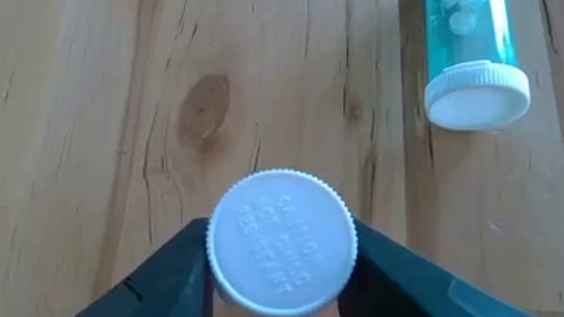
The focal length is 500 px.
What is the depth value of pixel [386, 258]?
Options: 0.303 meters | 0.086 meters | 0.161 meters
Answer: 0.086 meters
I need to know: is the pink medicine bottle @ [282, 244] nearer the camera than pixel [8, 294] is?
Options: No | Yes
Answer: Yes
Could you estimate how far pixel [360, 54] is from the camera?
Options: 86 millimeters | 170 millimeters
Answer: 170 millimeters
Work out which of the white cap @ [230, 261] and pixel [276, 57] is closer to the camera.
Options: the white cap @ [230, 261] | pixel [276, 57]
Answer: the white cap @ [230, 261]
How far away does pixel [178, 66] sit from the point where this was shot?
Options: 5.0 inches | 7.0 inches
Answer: 7.0 inches
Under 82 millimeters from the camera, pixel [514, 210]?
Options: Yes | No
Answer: No
